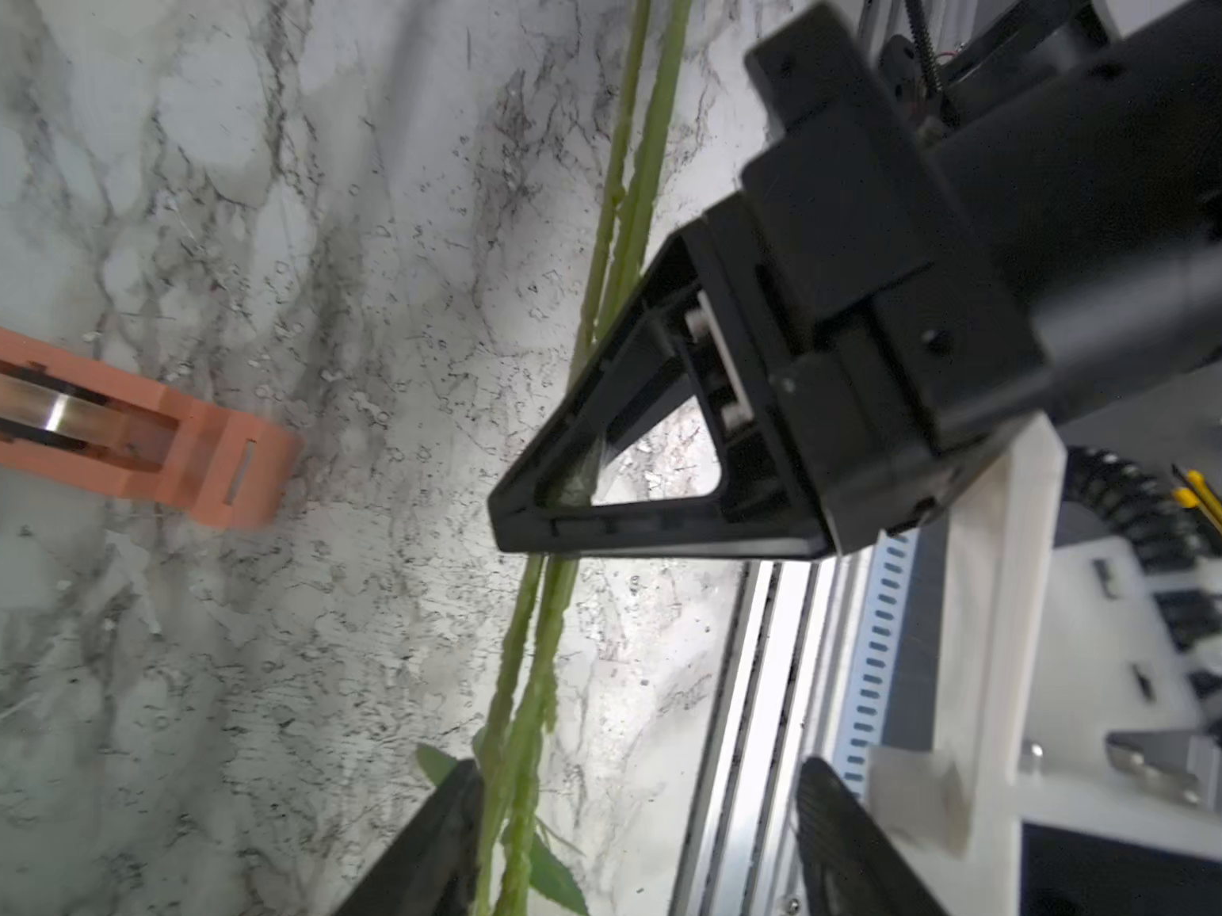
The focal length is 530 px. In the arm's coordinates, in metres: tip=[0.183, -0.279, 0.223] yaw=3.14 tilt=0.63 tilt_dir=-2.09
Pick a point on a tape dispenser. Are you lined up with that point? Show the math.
Tape dispenser: pixel (72, 419)
Where the gripper would land, going straight down: (497, 610)
Gap right in the picture ≈ -0.155 m
Gap up in the picture ≈ 0.080 m
Picture right, in the arm's axes = (cos(yaw), sin(yaw)) = (cos(3.14), sin(3.14)) = (-1.000, 0.002)
Picture up, in the arm's axes = (-sin(yaw), cos(yaw)) = (-0.002, -1.000)
Move = gap right * picture right + gap up * picture up = -0.155 * (-1.000, 0.002) + 0.080 * (-0.002, -1.000) = (0.155, -0.080) m
Target = tip + move = (0.183, -0.279) + (0.155, -0.080) = (0.338, -0.359) m
Length of the move = sqrt(0.155^2 + (-0.080)^2) = 0.174 m
Lined up (within 0.02 m)? 0.174 >= 0.02, so no
